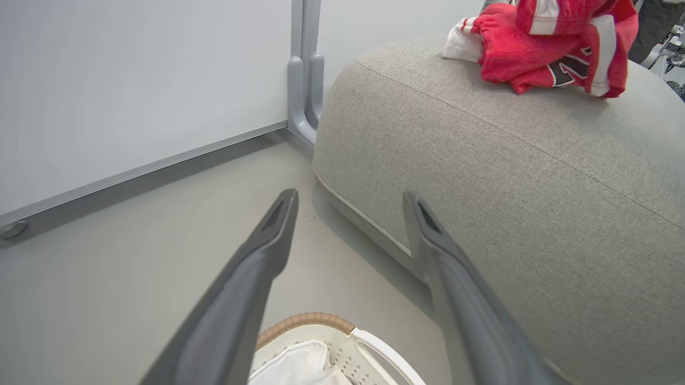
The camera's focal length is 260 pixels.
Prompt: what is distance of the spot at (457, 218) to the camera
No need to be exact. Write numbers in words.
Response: three hundred seven millimetres

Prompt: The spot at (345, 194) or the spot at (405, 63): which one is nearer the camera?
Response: the spot at (405, 63)

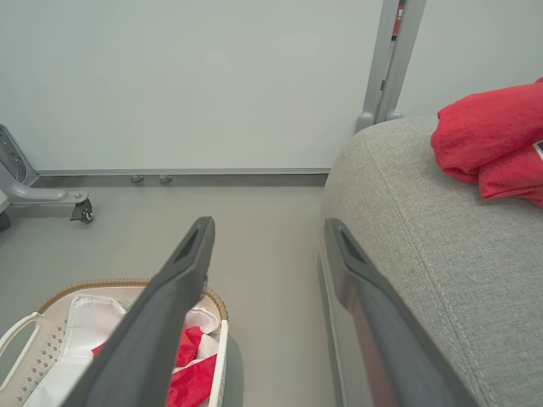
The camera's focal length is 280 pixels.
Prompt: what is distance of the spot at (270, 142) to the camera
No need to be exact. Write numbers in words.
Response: seven hundred twenty millimetres

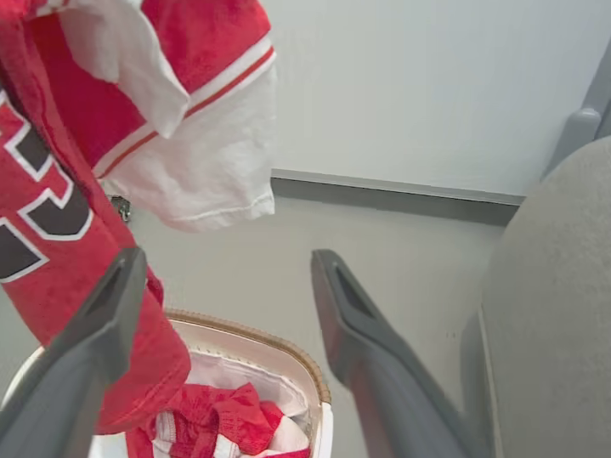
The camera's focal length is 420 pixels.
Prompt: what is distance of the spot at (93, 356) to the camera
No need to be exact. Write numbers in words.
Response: seventy-three millimetres

